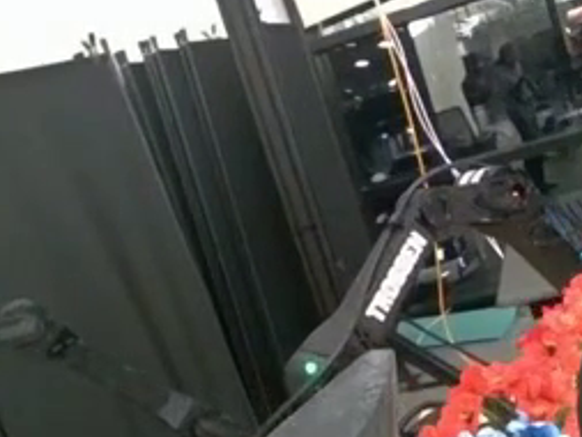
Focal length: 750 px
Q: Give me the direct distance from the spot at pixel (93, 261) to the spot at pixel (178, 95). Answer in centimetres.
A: roughly 81.3 centimetres
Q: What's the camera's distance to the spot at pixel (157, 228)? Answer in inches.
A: roughly 114.3 inches
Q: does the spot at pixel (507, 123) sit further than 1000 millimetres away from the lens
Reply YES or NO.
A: YES
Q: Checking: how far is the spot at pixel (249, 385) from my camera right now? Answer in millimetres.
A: roughly 3112 millimetres
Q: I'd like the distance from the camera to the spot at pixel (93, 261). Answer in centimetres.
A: roughly 267.3 centimetres
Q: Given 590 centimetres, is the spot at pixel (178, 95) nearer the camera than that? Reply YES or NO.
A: YES
